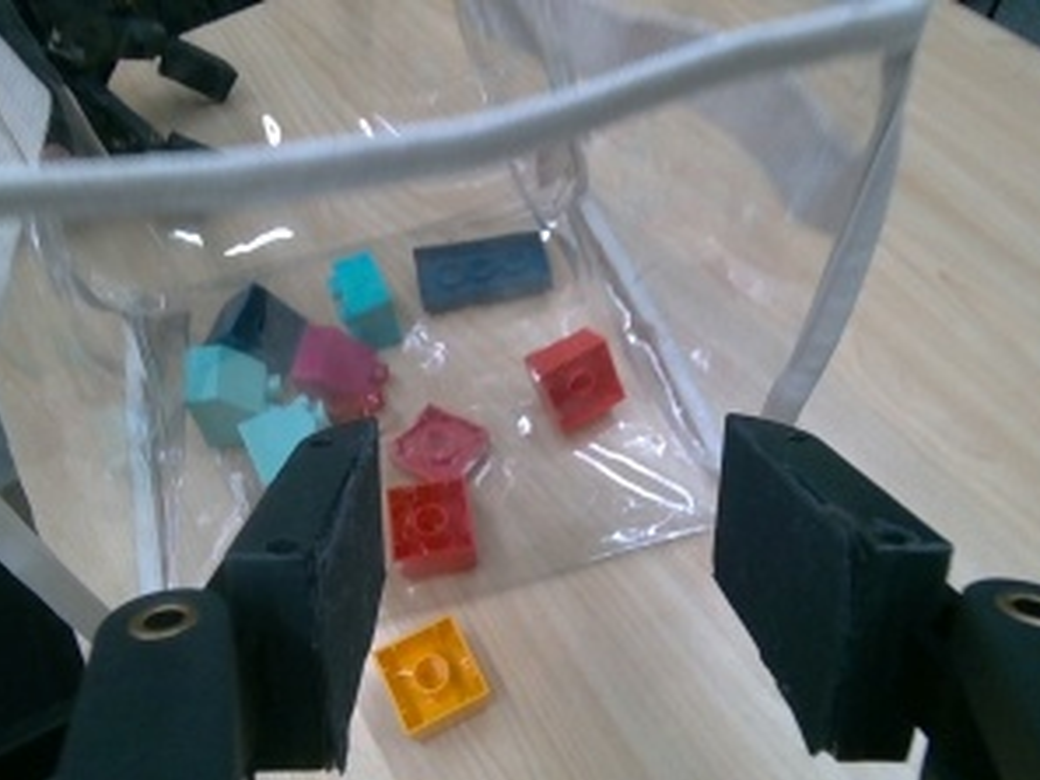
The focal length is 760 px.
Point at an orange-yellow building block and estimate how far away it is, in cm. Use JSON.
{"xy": [425, 662], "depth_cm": 26.8}
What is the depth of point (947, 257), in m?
0.371
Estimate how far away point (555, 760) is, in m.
0.267
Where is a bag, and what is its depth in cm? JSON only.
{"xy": [576, 173], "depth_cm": 41.1}
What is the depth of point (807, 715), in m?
0.079
